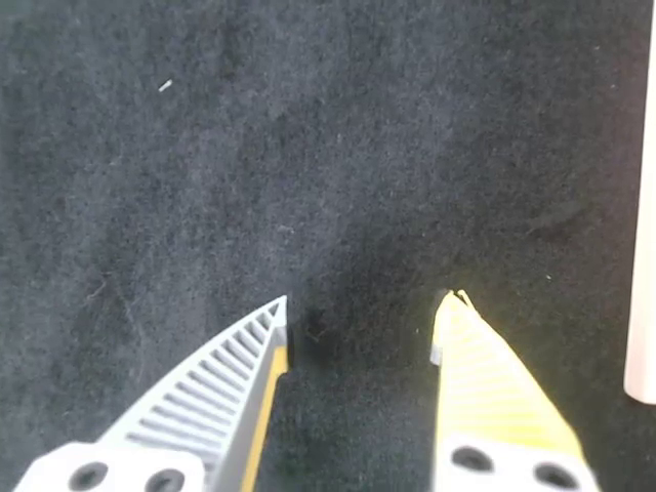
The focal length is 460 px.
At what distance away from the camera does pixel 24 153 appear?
128mm

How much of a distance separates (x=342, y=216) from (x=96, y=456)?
0.081m

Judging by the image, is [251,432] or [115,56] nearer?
[251,432]

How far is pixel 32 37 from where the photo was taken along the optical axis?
0.127 meters

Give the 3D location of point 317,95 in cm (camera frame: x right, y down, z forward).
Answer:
(0.0, -3.9, 12.8)

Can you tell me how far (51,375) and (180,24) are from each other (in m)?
0.104

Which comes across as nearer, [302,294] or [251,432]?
[251,432]

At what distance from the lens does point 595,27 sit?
4.99 inches

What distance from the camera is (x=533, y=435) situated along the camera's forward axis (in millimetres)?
81

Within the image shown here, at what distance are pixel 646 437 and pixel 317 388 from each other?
0.095m

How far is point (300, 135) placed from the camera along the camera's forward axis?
0.421ft

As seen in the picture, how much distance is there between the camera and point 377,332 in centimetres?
13.1

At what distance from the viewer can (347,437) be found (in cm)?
13.2

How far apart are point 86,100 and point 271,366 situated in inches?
3.44

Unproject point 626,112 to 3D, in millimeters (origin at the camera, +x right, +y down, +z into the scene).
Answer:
(85, -35, 128)

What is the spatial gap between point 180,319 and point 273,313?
29 mm

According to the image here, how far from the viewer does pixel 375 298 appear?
0.428 ft

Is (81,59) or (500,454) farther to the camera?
(81,59)

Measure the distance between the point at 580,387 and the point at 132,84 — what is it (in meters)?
0.150

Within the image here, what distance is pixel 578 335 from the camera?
0.429 feet

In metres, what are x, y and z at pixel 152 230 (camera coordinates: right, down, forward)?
(-0.046, -0.003, 0.130)
